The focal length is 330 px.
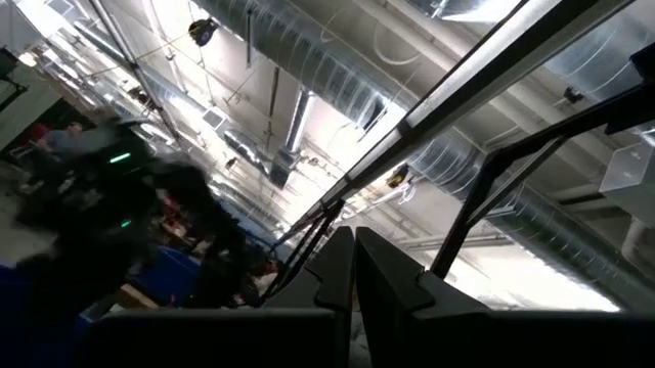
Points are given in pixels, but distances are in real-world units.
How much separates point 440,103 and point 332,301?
1.687m

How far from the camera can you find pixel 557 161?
2344 millimetres

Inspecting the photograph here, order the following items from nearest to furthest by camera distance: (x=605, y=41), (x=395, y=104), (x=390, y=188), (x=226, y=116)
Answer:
(x=605, y=41) → (x=395, y=104) → (x=390, y=188) → (x=226, y=116)

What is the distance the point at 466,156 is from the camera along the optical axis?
8.358 feet

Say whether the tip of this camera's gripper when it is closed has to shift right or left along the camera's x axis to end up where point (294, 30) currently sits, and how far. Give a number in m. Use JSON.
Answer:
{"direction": "left", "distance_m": 0.285}

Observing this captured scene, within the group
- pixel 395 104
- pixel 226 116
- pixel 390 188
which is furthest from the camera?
pixel 226 116

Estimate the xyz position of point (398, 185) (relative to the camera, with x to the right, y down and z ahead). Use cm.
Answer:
(75.7, -1.3, 364.4)

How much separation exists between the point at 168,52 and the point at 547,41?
179.32 inches

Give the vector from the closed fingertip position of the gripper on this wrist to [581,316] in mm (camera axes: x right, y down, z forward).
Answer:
(17, -5, -74)

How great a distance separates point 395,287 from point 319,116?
3674 mm

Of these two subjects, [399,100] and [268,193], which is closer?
[399,100]

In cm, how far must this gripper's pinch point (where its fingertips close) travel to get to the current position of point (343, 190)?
316.1

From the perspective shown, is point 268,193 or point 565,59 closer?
point 565,59

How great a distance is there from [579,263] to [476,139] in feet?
4.295

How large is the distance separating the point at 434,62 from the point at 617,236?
204.8 cm

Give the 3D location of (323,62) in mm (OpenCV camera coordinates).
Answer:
(-45, -968, 2582)

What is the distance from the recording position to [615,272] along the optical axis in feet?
8.666

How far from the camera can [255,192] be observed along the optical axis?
5.809 metres

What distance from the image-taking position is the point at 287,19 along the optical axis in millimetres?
2563

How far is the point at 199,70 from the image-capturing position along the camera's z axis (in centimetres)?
441.2

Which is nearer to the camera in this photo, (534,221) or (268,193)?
(534,221)

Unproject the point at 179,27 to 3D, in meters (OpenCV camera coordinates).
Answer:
(-1.746, -1.861, 3.824)

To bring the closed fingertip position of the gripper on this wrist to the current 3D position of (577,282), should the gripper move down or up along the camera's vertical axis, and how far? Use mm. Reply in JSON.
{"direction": "down", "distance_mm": 787}

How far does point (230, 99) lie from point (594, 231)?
14.350 ft

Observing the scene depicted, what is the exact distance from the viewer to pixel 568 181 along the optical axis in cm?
244.8

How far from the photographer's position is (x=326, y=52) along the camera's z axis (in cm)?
256.0

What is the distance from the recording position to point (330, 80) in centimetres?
262.2
